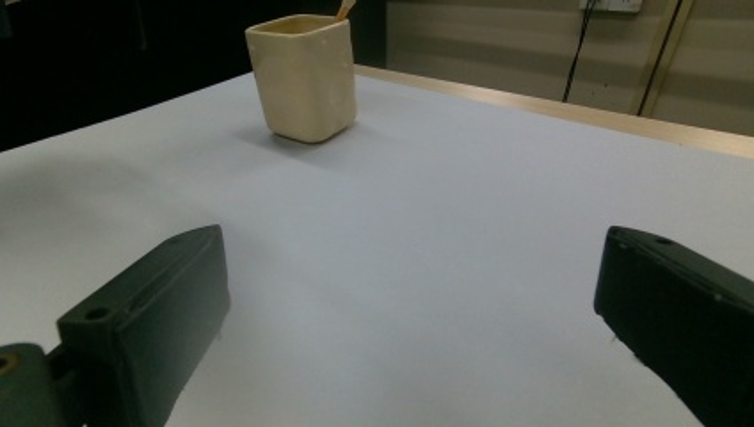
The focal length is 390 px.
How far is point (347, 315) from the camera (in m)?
0.227
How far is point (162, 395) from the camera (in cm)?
6.4
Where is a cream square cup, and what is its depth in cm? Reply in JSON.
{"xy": [299, 43], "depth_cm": 34.0}
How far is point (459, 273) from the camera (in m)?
0.249
